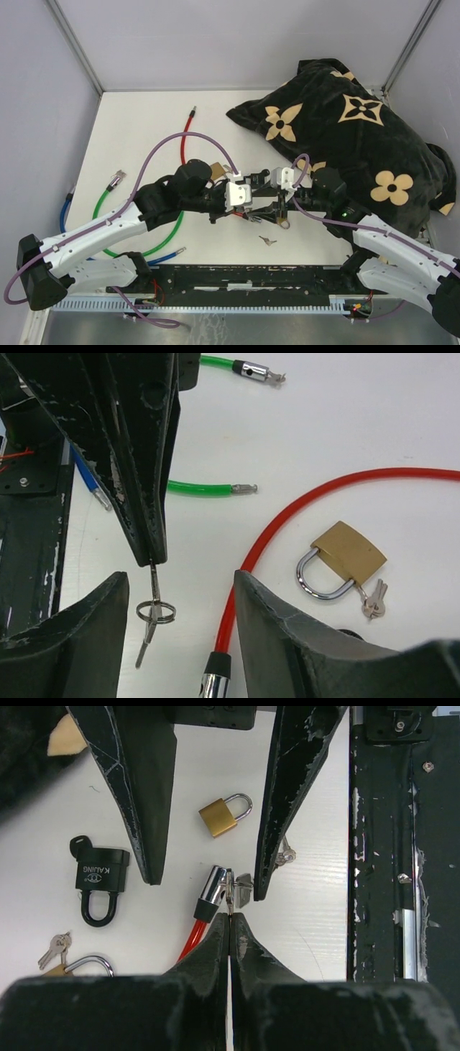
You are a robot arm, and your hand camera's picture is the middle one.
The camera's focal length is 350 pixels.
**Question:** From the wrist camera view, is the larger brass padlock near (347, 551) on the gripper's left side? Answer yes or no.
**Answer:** No

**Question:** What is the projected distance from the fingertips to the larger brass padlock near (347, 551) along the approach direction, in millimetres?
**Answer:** 148 millimeters

